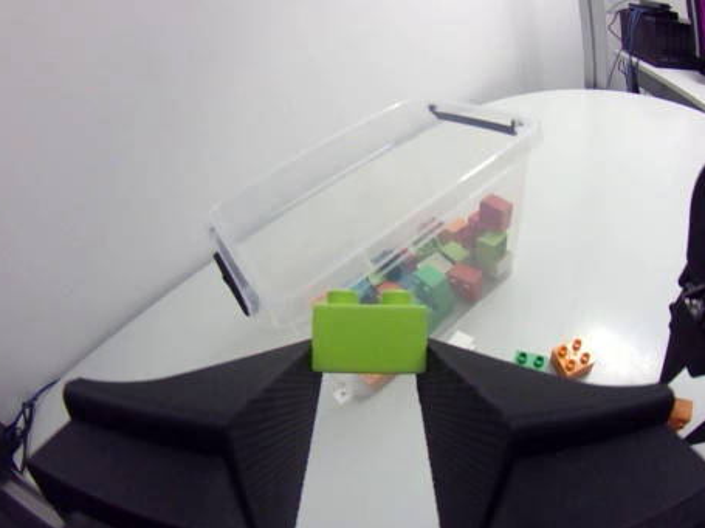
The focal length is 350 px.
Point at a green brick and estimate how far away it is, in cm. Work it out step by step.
Position in the image: (371, 335)
Edges: (313, 331), (426, 331)
Span in pixels = 426 - 313 = 113 px
Real span ≈ 3.2 cm
Distance from the camera = focal length * real span / span in pixels = 350 * 3.2 / 113 = 9.9 cm
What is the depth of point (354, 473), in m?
0.263
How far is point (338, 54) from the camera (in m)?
0.572
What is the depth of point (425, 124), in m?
0.397
